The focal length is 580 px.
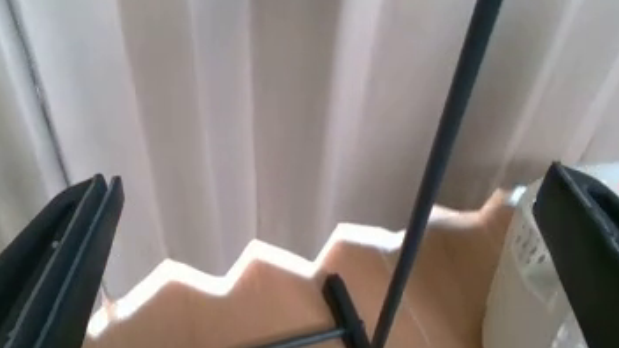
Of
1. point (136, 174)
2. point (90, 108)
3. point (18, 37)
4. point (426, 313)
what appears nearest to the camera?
point (18, 37)

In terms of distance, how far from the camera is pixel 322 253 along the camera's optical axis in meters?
1.217

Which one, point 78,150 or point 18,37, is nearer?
point 18,37

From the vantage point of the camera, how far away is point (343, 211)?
1.201 metres

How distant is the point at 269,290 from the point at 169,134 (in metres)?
0.428

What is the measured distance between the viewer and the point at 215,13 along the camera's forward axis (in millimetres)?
753

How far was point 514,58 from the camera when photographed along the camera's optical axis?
1003mm

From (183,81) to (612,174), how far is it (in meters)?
0.754

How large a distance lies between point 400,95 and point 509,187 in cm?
42.9

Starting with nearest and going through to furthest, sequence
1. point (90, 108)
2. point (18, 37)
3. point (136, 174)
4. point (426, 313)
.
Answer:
point (18, 37) < point (90, 108) < point (136, 174) < point (426, 313)

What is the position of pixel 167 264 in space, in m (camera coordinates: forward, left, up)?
(1.112, 0.278, -0.178)

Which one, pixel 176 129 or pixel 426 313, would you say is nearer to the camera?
pixel 176 129

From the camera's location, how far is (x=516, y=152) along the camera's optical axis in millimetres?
1185

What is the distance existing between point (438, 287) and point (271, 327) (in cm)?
36.0

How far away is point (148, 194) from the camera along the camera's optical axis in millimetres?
954

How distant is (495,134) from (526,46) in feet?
0.647

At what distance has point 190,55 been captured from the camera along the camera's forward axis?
29.65 inches

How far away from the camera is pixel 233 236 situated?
1075mm

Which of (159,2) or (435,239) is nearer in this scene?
(159,2)

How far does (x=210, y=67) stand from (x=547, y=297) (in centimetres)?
56.6

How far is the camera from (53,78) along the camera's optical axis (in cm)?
70.2

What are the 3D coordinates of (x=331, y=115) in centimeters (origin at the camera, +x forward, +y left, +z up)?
(93.8, -3.4, 9.4)

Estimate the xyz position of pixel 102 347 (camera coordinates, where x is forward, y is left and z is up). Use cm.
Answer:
(102.3, 38.0, -31.8)
